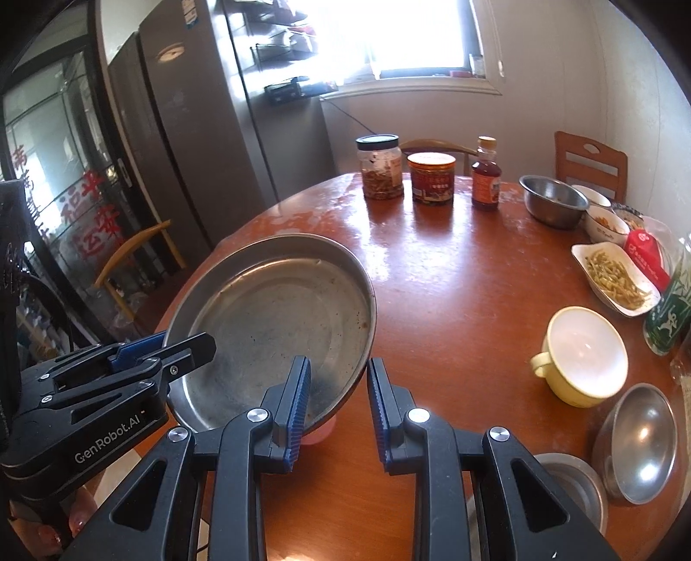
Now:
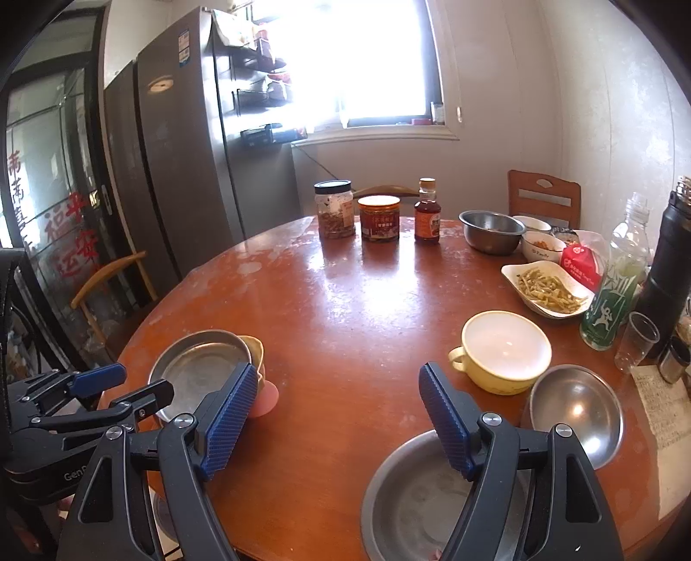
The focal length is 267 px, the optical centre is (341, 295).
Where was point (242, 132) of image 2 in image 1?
[266, 87]
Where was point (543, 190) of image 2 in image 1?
[589, 156]
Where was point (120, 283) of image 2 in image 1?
[147, 253]
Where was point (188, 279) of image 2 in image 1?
[218, 251]
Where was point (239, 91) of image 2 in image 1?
[258, 46]
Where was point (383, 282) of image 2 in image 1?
[446, 256]
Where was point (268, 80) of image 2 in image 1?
[289, 33]
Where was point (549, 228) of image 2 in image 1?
[608, 203]
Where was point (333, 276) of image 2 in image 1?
[386, 247]
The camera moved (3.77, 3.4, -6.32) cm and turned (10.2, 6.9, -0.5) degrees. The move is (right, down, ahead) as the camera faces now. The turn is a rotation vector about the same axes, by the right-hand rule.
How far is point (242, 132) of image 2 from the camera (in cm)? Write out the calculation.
Match in image 1: (266, 87)
Lens distortion: too large to triangulate
Depth: about 92.9 cm
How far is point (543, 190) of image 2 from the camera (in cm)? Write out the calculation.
Match in image 1: (589, 156)
Lens distortion: too large to triangulate
Depth: about 91.4 cm
